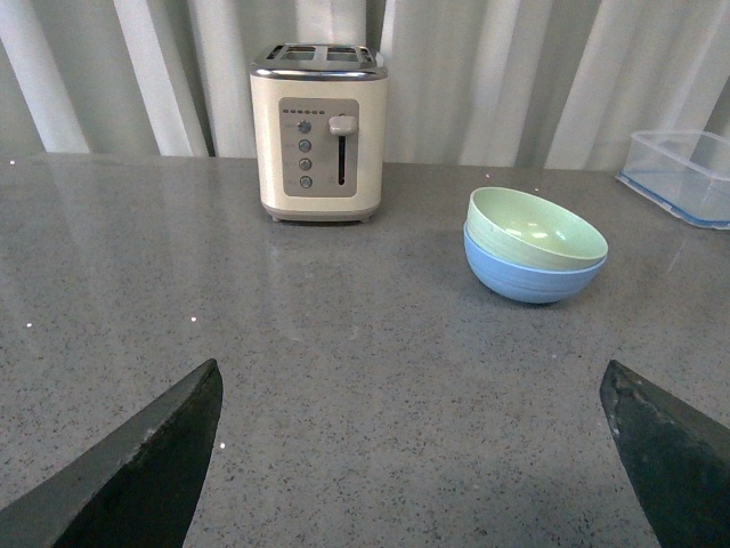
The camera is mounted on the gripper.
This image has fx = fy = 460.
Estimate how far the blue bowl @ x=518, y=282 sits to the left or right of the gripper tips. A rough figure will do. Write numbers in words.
Thirteen centimetres right.
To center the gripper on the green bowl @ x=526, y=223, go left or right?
Right.
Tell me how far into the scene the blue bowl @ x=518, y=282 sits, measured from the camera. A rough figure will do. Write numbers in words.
Forty-one centimetres.
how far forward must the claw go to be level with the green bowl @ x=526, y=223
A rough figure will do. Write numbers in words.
Thirty-eight centimetres.
